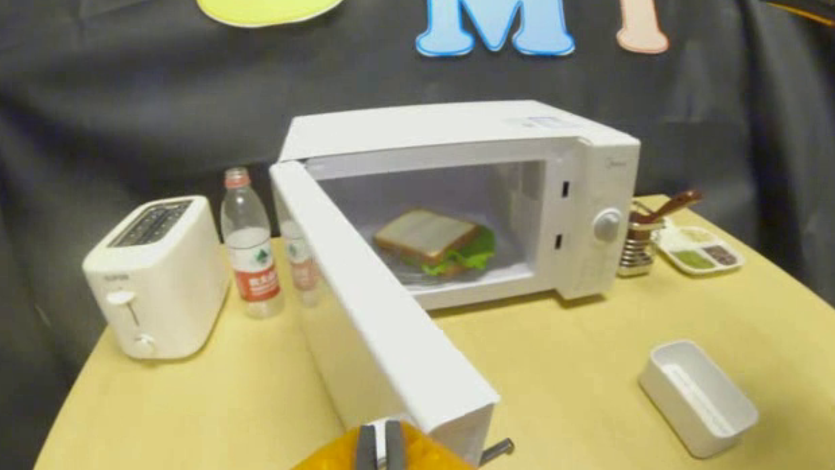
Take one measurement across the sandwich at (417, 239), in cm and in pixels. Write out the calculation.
Physical size ≈ 16.9 cm
Edge pixels: (379, 229), (488, 259)
Size in the image = √((488 − 379)² + (259 − 229)²) = 113 px
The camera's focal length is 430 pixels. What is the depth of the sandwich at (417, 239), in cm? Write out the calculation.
Distance from the camera = focal length × physical size ÷ size in the image = 430 × 16.9 ÷ 113 = 64.3 cm
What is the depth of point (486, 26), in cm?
76.5
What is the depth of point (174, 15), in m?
0.624
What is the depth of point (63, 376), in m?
0.789
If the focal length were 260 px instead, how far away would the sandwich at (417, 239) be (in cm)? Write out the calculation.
Distance from the camera = focal length × physical size ÷ size in the image = 260 × 16.9 ÷ 113 = 38.9 cm
